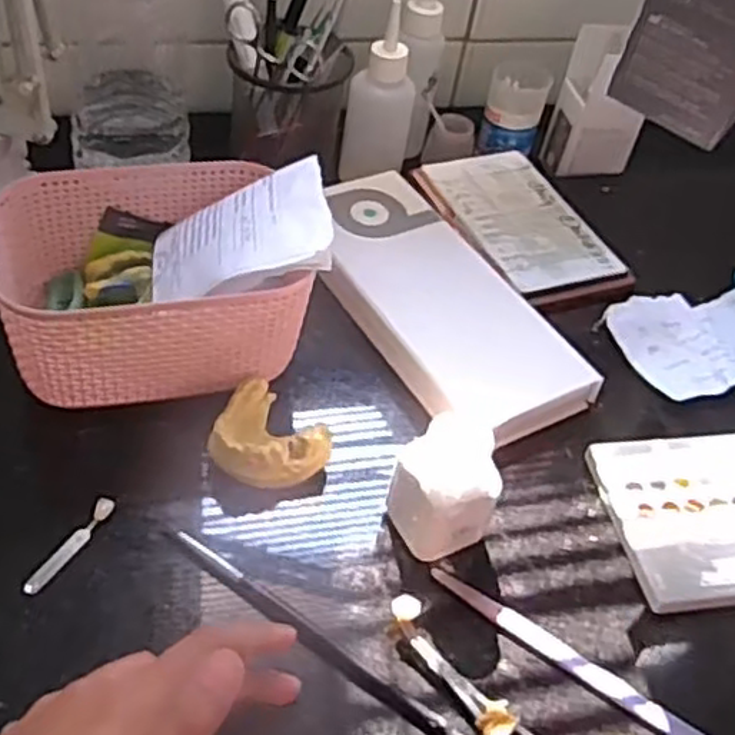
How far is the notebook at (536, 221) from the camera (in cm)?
62.0
